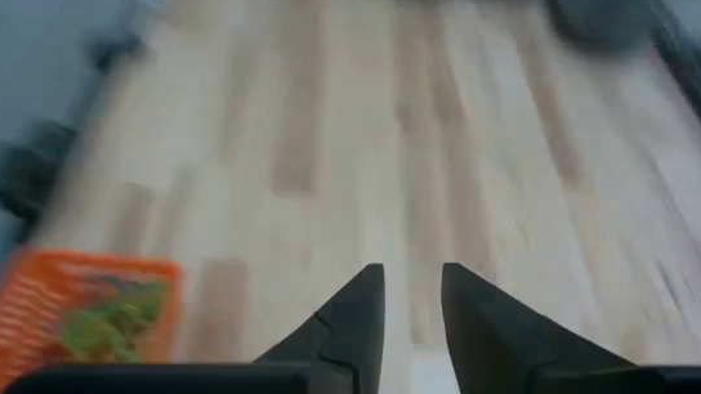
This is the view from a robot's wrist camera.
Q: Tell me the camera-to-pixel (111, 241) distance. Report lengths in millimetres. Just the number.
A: 367
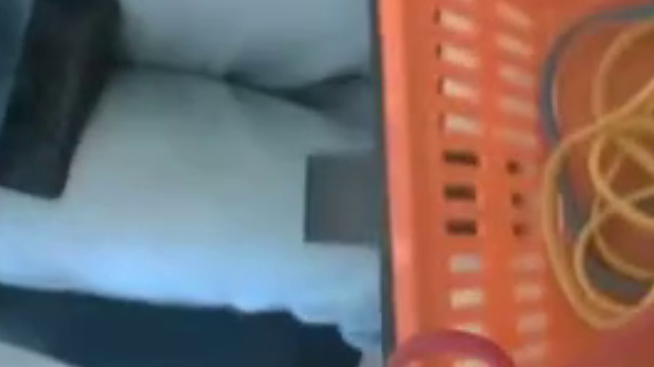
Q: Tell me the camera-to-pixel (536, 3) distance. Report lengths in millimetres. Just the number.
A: 187
